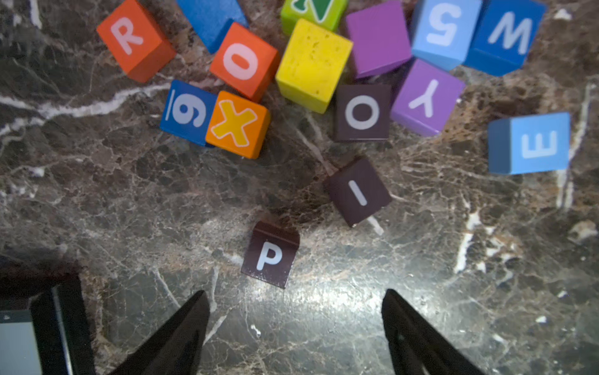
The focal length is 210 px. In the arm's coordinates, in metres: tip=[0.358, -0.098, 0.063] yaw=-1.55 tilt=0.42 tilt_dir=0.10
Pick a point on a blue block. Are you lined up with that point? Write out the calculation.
Blue block: pixel (529, 141)
Where the gripper would land: (296, 267)
Error right in the picture ~ 0.128 m
Error up in the picture ~ 0.069 m
Picture right, in the arm's axes = (cos(yaw), sin(yaw)) = (cos(-1.55), sin(-1.55)) = (0.021, -1.000)
Picture up, in the arm's axes = (-sin(yaw), cos(yaw)) = (1.000, 0.021)
Move = error right * picture right + error up * picture up = 0.128 * (0.021, -1.000) + 0.069 * (1.000, 0.021) = (0.072, -0.127) m
New position = tip + move = (0.358, -0.098) + (0.072, -0.127) = (0.430, -0.225) m
Distance to move = sqrt(0.072**2 + (-0.127)**2) = 0.146 m
Lined up (within 0.02 m)? 0.146 >= 0.02, so no
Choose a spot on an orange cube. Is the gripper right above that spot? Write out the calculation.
Orange cube: pixel (246, 59)
Where the gripper would land: (296, 267)
Error right in the picture ~ -0.027 m
Error up in the picture ~ 0.115 m
Picture right, in the arm's axes = (cos(yaw), sin(yaw)) = (cos(-1.55), sin(-1.55)) = (0.021, -1.000)
Picture up, in the arm's axes = (-sin(yaw), cos(yaw)) = (1.000, 0.021)
Move = error right * picture right + error up * picture up = -0.027 * (0.021, -1.000) + 0.115 * (1.000, 0.021) = (0.114, 0.029) m
New position = tip + move = (0.358, -0.098) + (0.114, 0.029) = (0.472, -0.069) m
Distance to move = sqrt(0.114**2 + 0.029**2) = 0.118 m
Lined up (within 0.02 m)? 0.118 >= 0.02, so no
